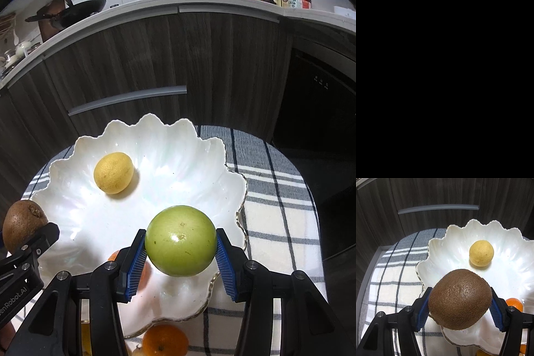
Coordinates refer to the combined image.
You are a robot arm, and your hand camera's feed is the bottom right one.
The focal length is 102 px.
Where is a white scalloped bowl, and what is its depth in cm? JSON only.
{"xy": [519, 249], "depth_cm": 23.7}
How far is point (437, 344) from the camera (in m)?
0.137
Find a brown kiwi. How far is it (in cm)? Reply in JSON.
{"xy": [459, 299], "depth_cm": 7.5}
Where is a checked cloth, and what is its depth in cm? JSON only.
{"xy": [394, 282], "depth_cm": 20.5}
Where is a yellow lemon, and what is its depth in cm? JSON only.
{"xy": [481, 253], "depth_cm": 19.9}
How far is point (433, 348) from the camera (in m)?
0.131
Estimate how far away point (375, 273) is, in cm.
21.4
